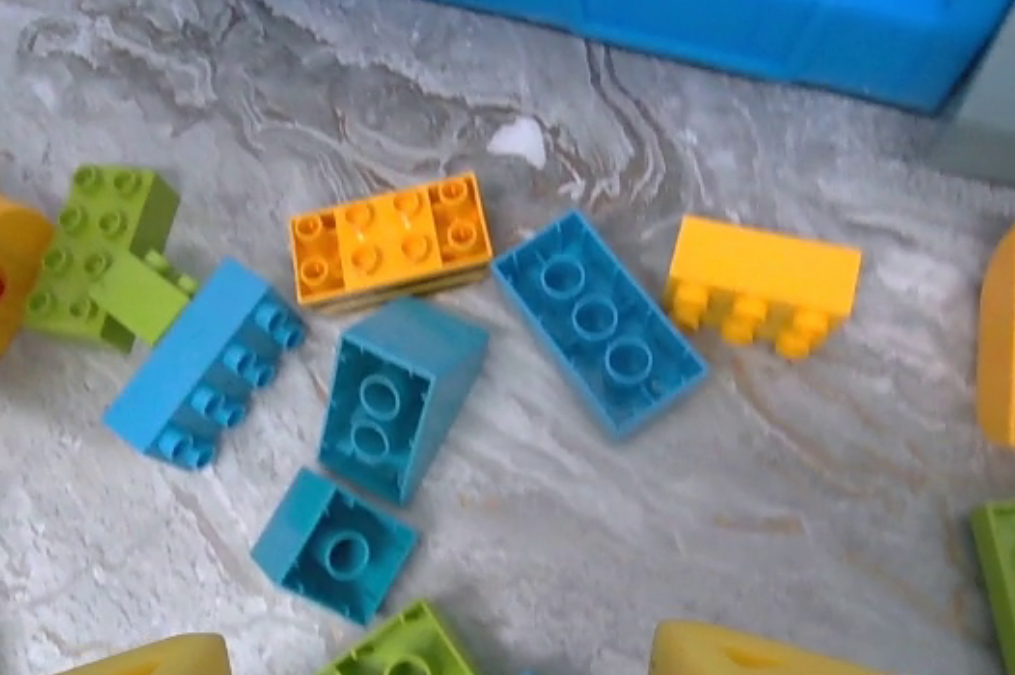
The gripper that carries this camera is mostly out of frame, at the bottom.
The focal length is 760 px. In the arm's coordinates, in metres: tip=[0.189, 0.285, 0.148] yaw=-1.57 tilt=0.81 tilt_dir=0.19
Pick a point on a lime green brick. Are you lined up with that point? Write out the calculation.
Lime green brick: at (1010, 531)
Spot straight below the gripper: (529, 655)
Error right in the picture ≈ 0.126 m
Error up in the picture ≈ 0.028 m
Picture right, in the arm's axes = (cos(yaw), sin(yaw)) = (cos(-1.57), sin(-1.57)) = (0.001, -1.000)
Picture up, in the arm's axes = (-sin(yaw), cos(yaw)) = (1.000, 0.001)
Move = error right × picture right + error up × picture up = 0.126 × (0.001, -1.000) + 0.028 × (1.000, 0.001) = (0.028, -0.126) m
New position = tip + move = (0.189, 0.285) + (0.028, -0.126) = (0.217, 0.159) m
Distance to move = √(0.028² + (-0.126)²) = 0.129 m
Lined up (within 0.02 m)? 0.129 ≥ 0.02, so no
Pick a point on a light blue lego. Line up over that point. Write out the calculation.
Light blue lego: at (410, 359)
Spot straight below the gripper: (529, 655)
Error right in the picture ≈ -0.025 m
Error up in the picture ≈ 0.077 m
Picture right, in the arm's axes = (cos(yaw), sin(yaw)) = (cos(-1.57), sin(-1.57)) = (0.001, -1.000)
Picture up, in the arm's axes = (-sin(yaw), cos(yaw)) = (1.000, 0.001)
Move = error right × picture right + error up × picture up = -0.025 × (0.001, -1.000) + 0.077 × (1.000, 0.001) = (0.077, 0.025) m
New position = tip + move = (0.189, 0.285) + (0.077, 0.025) = (0.266, 0.310) m
Distance to move = √(0.077² + 0.025²) = 0.081 m
Lined up before moving (within 0.02 m)? 0.081 ≥ 0.02, so no
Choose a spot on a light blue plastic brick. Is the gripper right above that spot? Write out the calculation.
Light blue plastic brick: at (624, 357)
Spot straight below the gripper: (529, 655)
Error right in the picture ≈ 0.033 m
Error up in the picture ≈ 0.080 m
Picture right, in the arm's axes = (cos(yaw), sin(yaw)) = (cos(-1.57), sin(-1.57)) = (0.001, -1.000)
Picture up, in the arm's axes = (-sin(yaw), cos(yaw)) = (1.000, 0.001)
Move = error right × picture right + error up × picture up = 0.033 × (0.001, -1.000) + 0.080 × (1.000, 0.001) = (0.080, -0.033) m
New position = tip + move = (0.189, 0.285) + (0.080, -0.033) = (0.269, 0.252) m
Distance to move = √(0.080² + (-0.033)²) = 0.087 m
Lined up (within 0.02 m)? 0.087 ≥ 0.02, so no
